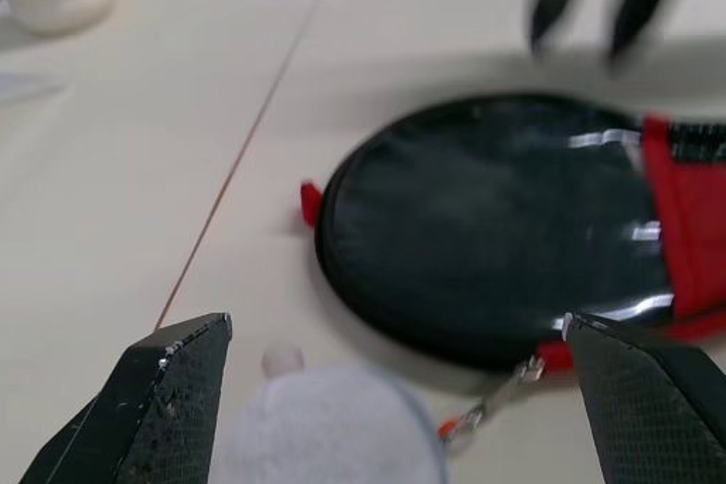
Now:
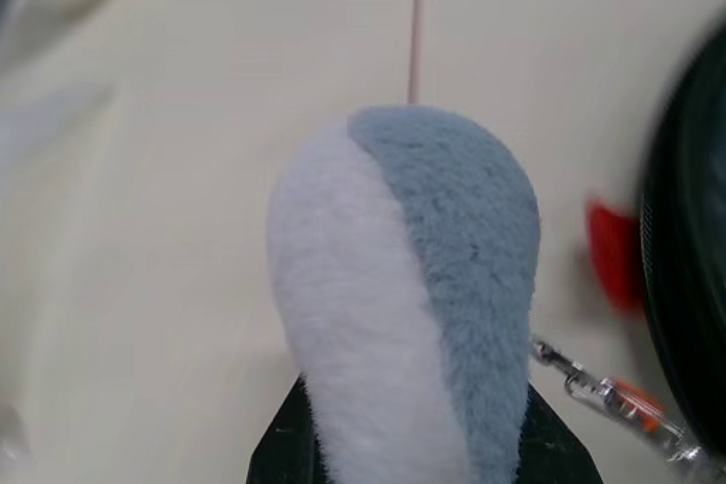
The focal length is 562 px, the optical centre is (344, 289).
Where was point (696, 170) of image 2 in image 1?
[345, 178]
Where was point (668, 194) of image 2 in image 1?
[332, 184]
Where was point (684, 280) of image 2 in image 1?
[325, 212]
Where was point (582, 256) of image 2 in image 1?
[296, 207]
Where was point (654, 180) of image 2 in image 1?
[331, 180]
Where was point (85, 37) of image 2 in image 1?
[48, 52]
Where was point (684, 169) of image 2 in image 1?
[341, 177]
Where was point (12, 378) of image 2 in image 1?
out of view
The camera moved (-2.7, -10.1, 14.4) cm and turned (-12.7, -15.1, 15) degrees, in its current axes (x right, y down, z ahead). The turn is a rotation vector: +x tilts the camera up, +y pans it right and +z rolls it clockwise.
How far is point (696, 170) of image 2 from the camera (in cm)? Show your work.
Match in image 1: (345, 178)
Lens distortion: small
Without the rotation = (345, 178) rotated by (12.7, 15.1, -15) degrees = (451, 19)
Parallax in x = 451 − 696 = -245 px
Pixels from centre = 451 − 344 = 107 px
Depth = (focal length × move right − pixels from centre × move ahead) / parallax = (562 × (-2.7) − 107 × 14.4) / (-245) = (-1517.4 − 1540.8) / (-245) = -3058.2 / (-245) = 12.5 cm
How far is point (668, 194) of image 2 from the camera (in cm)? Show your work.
Match in image 1: (332, 184)
Lens distortion: small
Without the rotation = (332, 184) rotated by (12.7, 15.1, -15) degrees = (439, 31)
Parallax in x = 439 − 668 = -229 px
Pixels from centre = 439 − 344 = 95 px
Depth = (focal length × move right − pixels from centre × move ahead) / parallax = (562 × (-2.7) − 95 × 14.4) / (-229) = (-1517.4 − 1368) / (-229) = -2885.4 / (-229) = 12.6 cm
